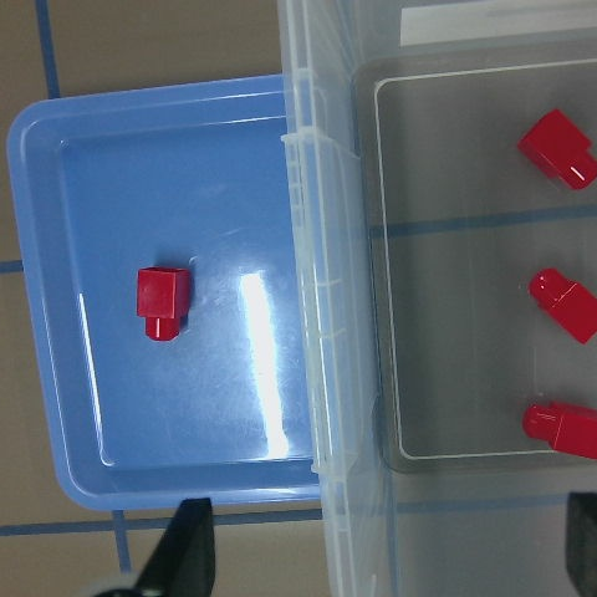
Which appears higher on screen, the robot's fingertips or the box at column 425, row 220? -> The box at column 425, row 220.
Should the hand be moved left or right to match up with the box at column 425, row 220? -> Right.
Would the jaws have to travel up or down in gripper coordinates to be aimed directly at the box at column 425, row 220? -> Up.
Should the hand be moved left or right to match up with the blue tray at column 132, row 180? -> Left.
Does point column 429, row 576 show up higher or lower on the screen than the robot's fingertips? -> Lower.
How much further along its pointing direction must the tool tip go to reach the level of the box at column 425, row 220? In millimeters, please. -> 308 millimeters.
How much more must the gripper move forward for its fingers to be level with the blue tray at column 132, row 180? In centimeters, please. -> 32.8 centimeters.
